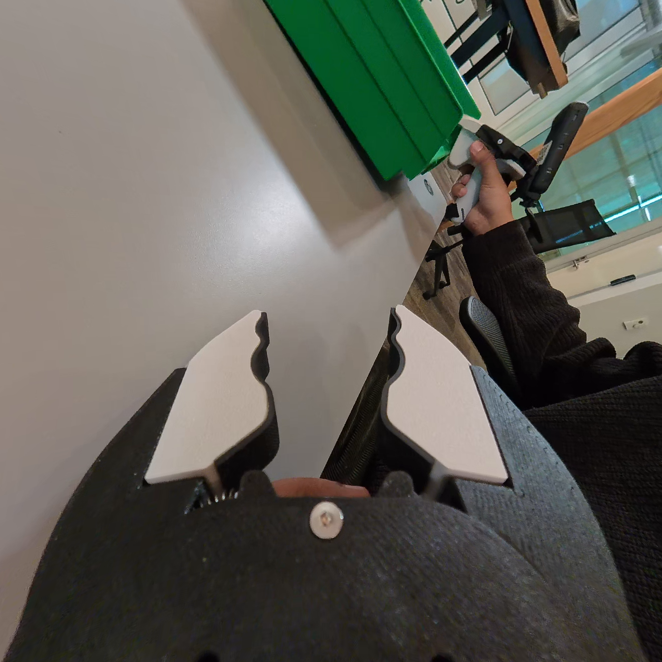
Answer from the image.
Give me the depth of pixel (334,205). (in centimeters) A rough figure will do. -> 28 centimeters
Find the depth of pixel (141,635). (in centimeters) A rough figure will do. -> 4 centimeters
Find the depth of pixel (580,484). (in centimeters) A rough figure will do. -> 22 centimeters
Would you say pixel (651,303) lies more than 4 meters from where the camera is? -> no
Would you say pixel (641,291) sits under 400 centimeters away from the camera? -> yes
